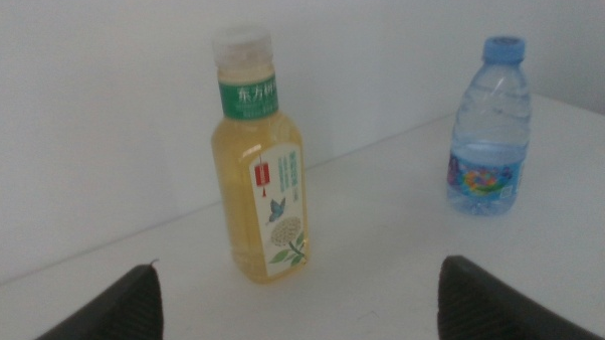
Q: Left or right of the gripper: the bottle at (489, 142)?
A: right
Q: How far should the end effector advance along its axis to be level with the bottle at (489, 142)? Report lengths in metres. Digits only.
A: 0.289
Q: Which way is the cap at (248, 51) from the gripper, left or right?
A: left
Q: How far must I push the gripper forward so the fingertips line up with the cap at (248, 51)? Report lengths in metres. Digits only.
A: 0.208
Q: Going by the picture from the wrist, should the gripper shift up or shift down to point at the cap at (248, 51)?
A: up
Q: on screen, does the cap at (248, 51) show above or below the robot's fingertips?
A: above
